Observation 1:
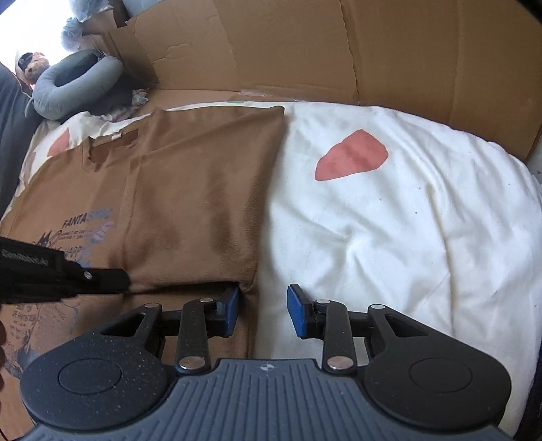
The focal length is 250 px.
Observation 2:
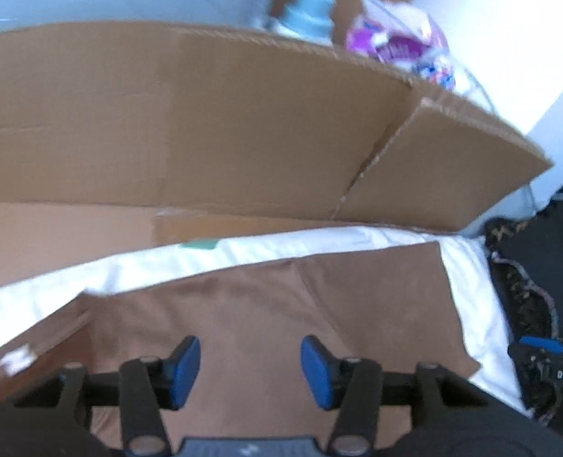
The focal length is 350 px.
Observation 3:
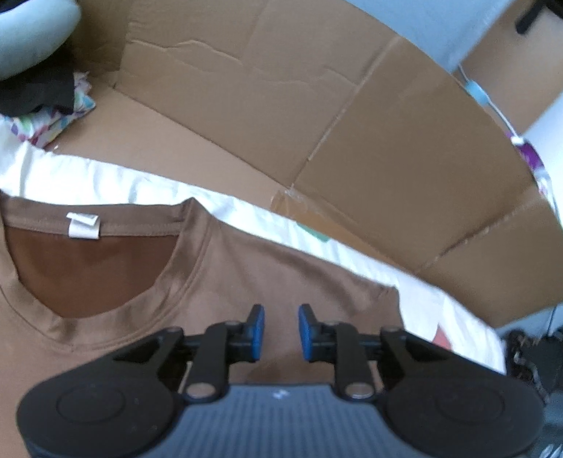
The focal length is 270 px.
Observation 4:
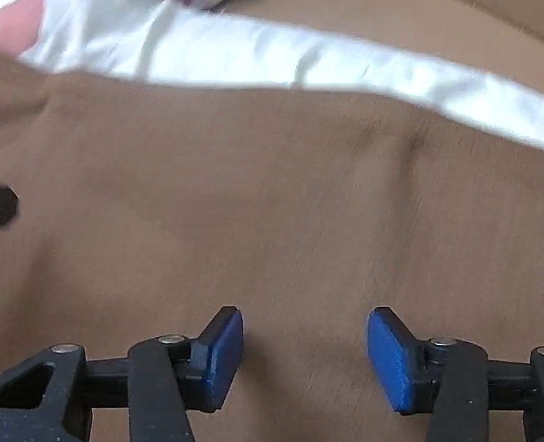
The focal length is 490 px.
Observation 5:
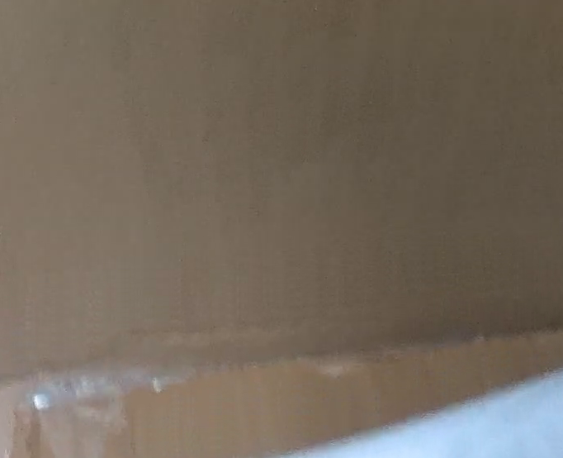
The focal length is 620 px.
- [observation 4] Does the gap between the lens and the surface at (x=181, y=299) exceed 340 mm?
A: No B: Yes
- A
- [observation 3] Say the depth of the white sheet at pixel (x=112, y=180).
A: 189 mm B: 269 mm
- A
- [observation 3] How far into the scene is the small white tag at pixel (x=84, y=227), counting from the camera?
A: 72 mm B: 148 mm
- B
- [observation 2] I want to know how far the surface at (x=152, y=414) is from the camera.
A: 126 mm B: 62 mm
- B
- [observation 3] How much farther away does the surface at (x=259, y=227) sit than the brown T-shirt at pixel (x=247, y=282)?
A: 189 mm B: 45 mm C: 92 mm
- B
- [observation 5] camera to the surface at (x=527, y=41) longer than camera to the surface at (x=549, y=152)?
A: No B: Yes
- A
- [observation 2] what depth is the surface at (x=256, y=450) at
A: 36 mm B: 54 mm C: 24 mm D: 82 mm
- B
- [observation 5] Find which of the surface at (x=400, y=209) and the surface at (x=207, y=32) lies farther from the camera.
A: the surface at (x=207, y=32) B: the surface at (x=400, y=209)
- B
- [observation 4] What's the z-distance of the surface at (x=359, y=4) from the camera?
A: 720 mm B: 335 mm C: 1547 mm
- B
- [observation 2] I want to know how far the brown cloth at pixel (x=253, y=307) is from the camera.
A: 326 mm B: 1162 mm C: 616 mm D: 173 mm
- A
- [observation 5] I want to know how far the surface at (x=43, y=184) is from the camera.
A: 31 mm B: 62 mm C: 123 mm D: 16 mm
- C
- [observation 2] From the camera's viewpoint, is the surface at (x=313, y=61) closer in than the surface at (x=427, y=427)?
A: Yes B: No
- B
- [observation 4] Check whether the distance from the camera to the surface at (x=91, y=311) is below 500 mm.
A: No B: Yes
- B
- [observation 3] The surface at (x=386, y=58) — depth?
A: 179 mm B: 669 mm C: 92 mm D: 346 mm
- A
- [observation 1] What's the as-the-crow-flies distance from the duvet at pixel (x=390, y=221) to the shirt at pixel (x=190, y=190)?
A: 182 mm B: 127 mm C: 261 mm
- A
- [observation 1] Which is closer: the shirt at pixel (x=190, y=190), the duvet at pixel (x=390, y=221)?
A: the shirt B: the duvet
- B
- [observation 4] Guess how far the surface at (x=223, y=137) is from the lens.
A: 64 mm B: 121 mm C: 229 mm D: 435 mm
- C
